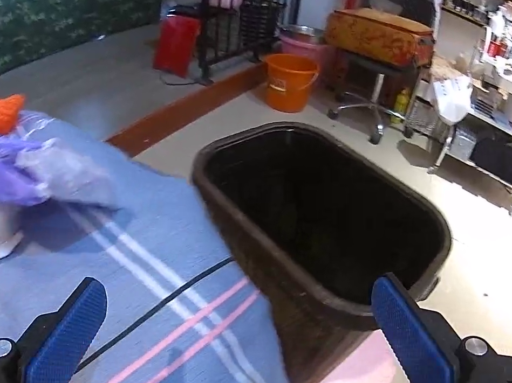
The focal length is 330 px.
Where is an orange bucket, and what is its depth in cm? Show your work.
Location: (293, 74)
Endpoints: (267, 82), (314, 82)
Size in pixels = 314 - 267 = 47 px
Real size ≈ 24.1 cm
Distance = focal length * real size / size in pixels = 330 * 24.1 / 47 = 169.2 cm
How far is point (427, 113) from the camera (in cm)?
162.1
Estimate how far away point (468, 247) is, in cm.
106.1
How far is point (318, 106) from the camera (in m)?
1.828
